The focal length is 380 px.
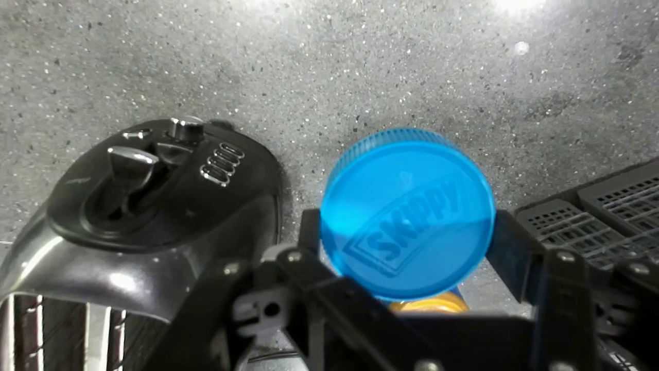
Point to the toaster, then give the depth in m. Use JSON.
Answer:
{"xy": [170, 226], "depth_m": 0.210}

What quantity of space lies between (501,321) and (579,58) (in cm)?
32.8

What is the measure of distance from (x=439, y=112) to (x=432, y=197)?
21.4cm

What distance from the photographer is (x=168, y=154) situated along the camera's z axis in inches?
10.24

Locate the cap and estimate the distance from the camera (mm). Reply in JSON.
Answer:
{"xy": [406, 219], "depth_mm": 155}

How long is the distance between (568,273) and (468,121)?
10.29 inches

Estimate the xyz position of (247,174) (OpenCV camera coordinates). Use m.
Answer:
(-0.064, -0.008, 0.284)

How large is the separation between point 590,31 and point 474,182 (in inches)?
10.74

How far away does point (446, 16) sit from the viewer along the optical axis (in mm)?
316

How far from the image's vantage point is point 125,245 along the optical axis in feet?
0.639

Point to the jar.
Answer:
[432,304]

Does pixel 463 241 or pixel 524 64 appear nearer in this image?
pixel 463 241

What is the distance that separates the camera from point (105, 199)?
208 mm

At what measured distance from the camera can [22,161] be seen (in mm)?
354

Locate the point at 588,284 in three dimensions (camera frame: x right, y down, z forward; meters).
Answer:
(0.068, 0.026, 0.100)

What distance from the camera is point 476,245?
0.156m

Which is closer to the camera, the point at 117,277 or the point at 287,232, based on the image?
the point at 117,277

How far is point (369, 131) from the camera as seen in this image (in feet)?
1.148

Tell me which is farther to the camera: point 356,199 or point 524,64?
point 524,64

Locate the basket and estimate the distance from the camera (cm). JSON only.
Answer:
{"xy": [623, 186], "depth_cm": 34.9}

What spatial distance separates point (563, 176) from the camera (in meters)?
0.370
